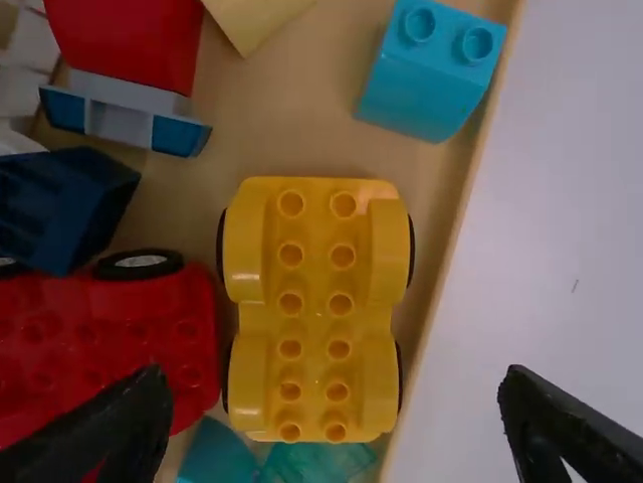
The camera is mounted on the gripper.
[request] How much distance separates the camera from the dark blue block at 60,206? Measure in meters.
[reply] 0.109 m
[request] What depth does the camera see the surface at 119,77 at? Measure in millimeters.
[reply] 118 mm
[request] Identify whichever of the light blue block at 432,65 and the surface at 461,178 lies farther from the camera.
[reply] the surface at 461,178
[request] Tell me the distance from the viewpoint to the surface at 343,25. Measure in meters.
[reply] 0.131 m
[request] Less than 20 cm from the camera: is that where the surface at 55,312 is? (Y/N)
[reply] Y
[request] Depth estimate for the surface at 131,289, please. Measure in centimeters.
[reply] 11.8 cm
